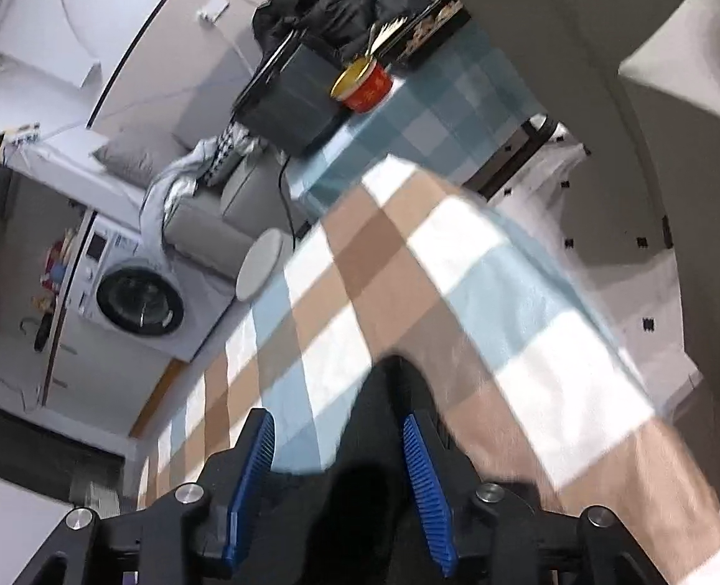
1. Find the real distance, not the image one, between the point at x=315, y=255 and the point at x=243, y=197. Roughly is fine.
Around 1.2 metres
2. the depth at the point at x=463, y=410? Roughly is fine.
Around 0.2 metres
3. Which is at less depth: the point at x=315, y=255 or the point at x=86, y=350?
The point at x=315, y=255
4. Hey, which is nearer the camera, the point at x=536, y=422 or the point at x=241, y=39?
The point at x=536, y=422
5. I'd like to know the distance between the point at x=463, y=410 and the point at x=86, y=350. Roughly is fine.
Around 2.6 metres
